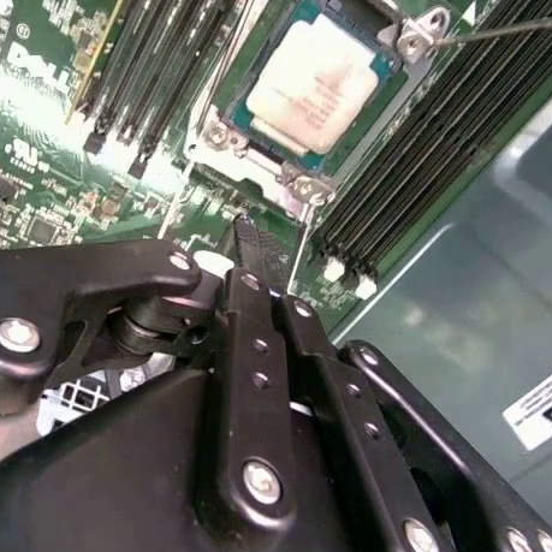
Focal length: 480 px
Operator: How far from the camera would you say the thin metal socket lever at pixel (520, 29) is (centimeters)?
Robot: Approx. 15.1 centimeters
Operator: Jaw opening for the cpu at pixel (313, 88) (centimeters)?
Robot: Approx. 4.4 centimeters
